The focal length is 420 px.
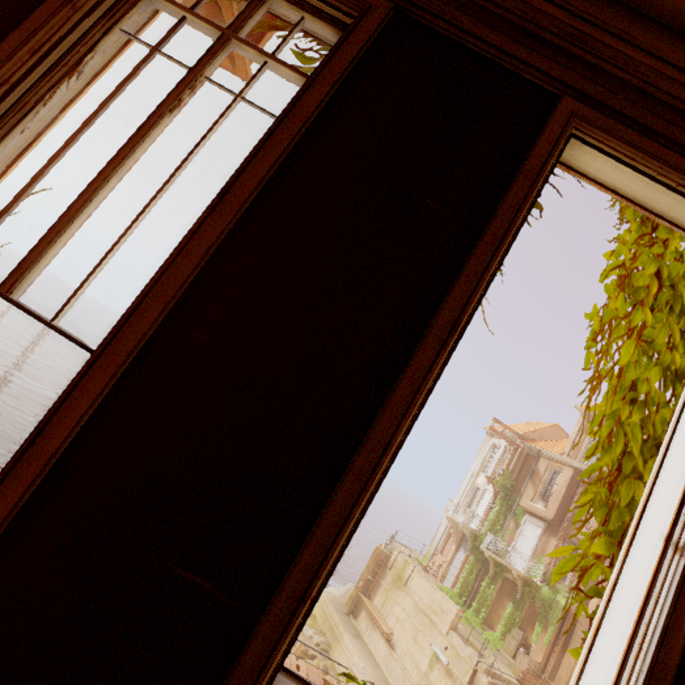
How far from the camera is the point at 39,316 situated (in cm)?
174

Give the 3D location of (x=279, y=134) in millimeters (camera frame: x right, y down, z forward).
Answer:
(-271, -906, 1825)

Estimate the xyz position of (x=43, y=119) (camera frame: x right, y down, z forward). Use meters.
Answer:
(-1.45, -1.09, 2.10)

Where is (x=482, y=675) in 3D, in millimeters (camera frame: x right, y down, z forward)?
(6936, 16394, 20549)

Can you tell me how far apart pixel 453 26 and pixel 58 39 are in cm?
184

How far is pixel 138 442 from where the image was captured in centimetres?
157

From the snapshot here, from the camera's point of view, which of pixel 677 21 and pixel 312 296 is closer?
pixel 312 296

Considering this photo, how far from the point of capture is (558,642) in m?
23.7

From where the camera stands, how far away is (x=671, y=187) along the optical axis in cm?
188

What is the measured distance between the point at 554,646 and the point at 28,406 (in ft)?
173

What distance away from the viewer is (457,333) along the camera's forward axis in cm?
165

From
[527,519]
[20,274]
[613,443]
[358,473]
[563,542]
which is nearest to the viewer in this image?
[358,473]

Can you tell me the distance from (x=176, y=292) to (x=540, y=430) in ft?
120

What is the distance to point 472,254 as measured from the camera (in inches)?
67.9

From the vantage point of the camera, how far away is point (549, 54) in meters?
1.95

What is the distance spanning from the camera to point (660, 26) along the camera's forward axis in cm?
194

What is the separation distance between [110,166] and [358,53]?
4.09 ft

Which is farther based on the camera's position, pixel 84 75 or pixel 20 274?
pixel 84 75

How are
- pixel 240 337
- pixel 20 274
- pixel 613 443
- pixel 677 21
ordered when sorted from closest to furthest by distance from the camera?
pixel 240 337 < pixel 20 274 < pixel 677 21 < pixel 613 443

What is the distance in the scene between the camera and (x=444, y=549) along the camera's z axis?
1368 inches

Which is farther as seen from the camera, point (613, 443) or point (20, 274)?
point (613, 443)

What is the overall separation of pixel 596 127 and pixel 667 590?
75.4 inches

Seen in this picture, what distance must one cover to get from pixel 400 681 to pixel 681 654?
94.9 ft
